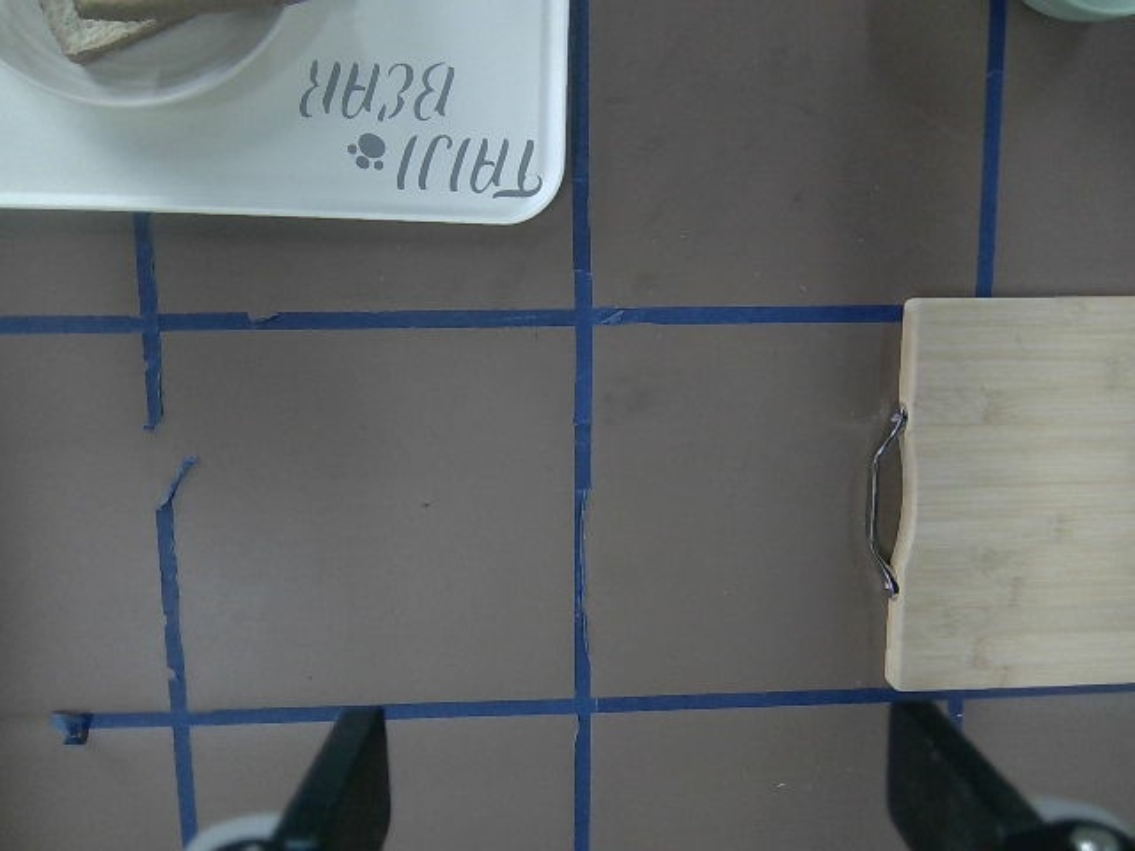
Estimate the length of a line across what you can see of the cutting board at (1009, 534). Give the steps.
Real size ≈ 23.3 cm
Edge pixels: (1009, 300), (1009, 685)
Size in pixels = 685 − 300 = 385 px
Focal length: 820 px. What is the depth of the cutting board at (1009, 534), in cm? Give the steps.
Distance = focal length × real size / size in pixels = 820 × 23.3 / 385 = 49.6 cm
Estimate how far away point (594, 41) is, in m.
0.453
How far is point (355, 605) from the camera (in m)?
0.488
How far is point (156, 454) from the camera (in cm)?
46.7
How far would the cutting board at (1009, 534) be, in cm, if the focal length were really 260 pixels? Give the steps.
Distance = focal length × real size / size in pixels = 260 × 23.3 / 385 = 15.7 cm
